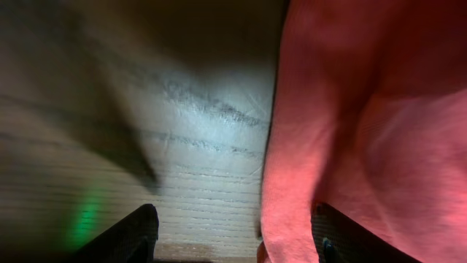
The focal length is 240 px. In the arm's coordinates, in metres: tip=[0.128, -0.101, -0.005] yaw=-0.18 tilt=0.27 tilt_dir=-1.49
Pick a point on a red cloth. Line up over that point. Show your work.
Red cloth: pixel (367, 150)
Spot straight below the gripper: (231, 193)
Gap right in the picture ~ 0.048 m
Gap up in the picture ~ 0.029 m
Picture right, in the arm's axes = (cos(yaw), sin(yaw)) = (cos(-0.18), sin(-0.18)) = (0.984, -0.179)
Picture up, in the arm's axes = (-sin(yaw), cos(yaw)) = (0.179, 0.984)
Move = gap right * picture right + gap up * picture up = 0.048 * (0.984, -0.179) + 0.029 * (0.179, 0.984) = (0.052, 0.020) m
New position = tip + move = (0.128, -0.101) + (0.052, 0.020) = (0.180, -0.081) m
Length of the move = sqrt(0.052**2 + 0.020**2) = 0.056 m
Lined up already (within 0.02 m)? 0.056 >= 0.02, so no
